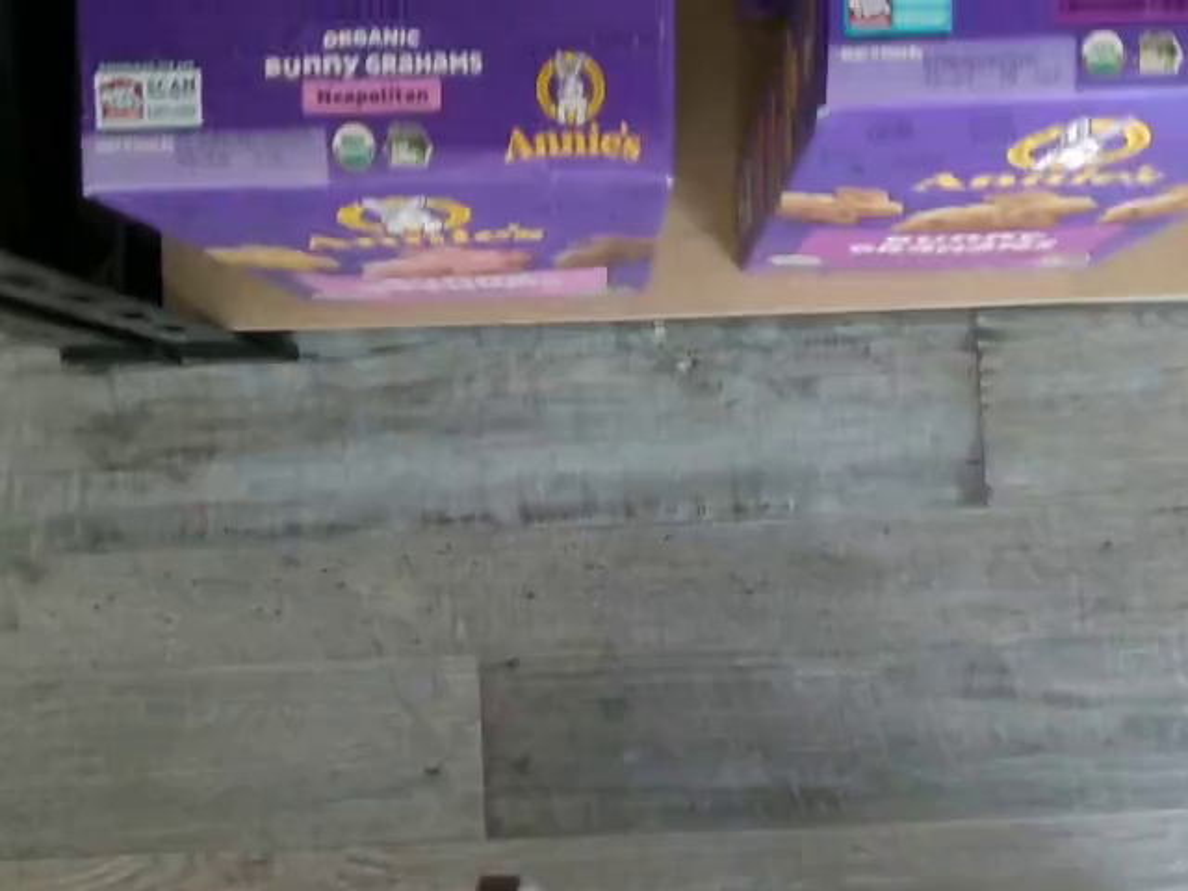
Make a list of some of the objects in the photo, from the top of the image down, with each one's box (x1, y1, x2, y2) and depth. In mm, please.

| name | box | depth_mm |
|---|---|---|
| purple cracker box | [80, 0, 674, 301] | 257 |
| purple cracker box | [739, 0, 1188, 271] | 275 |

